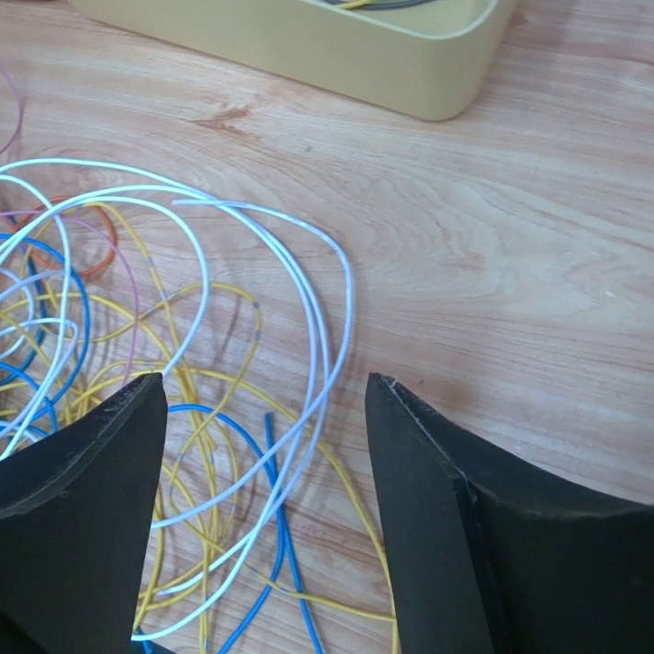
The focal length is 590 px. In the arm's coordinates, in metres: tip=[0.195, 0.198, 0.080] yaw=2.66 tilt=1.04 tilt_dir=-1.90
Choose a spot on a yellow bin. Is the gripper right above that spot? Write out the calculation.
Yellow bin: pixel (400, 57)
Going straight down, the gripper lands at: (312, 396)
Gap right in the picture ≈ 0.037 m
Gap up in the picture ≈ 0.100 m
Picture right, in the arm's axes = (cos(yaw), sin(yaw)) = (cos(2.66), sin(2.66)) = (-0.886, 0.463)
Picture up, in the arm's axes = (-sin(yaw), cos(yaw)) = (-0.463, -0.886)
Move = gap right × picture right + gap up × picture up = 0.037 × (-0.886, 0.463) + 0.100 × (-0.463, -0.886) = (-0.079, -0.071) m
Goal = tip + move = (0.195, 0.198) + (-0.079, -0.071) = (0.116, 0.127) m
Length of the move = √((-0.079)² + (-0.071)²) = 0.106 m
Lined up (within 0.02 m)? 0.106 ≥ 0.02, so no
